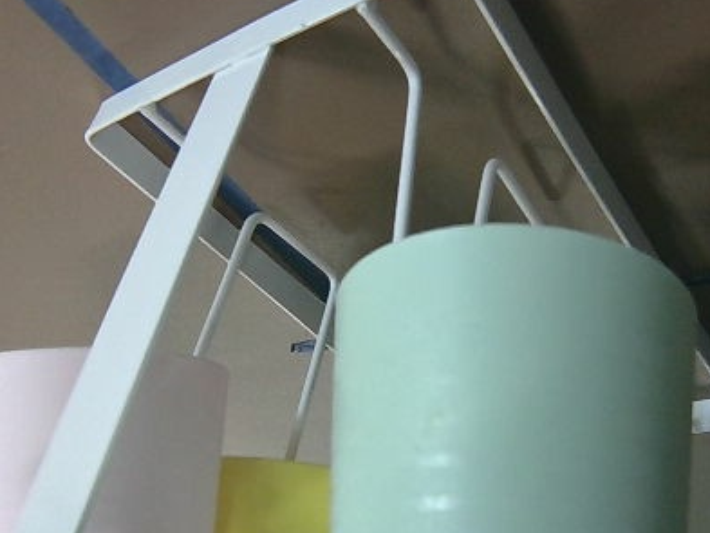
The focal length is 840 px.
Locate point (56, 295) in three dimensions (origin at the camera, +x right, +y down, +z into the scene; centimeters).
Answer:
(-12.4, 1.2, 36.3)

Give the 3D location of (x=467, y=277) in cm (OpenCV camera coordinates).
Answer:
(1.9, 0.2, 14.4)

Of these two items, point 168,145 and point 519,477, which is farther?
point 168,145

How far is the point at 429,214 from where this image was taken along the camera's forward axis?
27.7 centimetres

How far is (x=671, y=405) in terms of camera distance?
0.142 meters

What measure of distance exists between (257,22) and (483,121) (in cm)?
6.8

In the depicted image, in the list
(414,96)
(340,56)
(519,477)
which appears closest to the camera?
(519,477)

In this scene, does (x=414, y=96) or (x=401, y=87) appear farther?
(x=401, y=87)

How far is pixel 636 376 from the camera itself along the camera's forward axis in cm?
13.9

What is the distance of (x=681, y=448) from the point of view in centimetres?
14.5

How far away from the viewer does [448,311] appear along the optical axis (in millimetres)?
143

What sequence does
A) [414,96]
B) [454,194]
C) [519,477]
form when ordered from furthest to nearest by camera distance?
[454,194] → [414,96] → [519,477]

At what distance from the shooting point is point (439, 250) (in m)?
0.148

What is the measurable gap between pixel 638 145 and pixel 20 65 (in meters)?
0.182

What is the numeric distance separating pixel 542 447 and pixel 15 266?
278mm

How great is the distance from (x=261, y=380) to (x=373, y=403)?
25.2cm

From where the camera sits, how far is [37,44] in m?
0.252

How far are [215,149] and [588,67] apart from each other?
98 millimetres

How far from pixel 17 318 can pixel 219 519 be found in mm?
187

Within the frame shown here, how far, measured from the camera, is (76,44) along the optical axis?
0.249 metres

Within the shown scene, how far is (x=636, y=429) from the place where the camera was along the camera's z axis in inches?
5.30

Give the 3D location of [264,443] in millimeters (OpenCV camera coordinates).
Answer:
(-48, 94, 449)
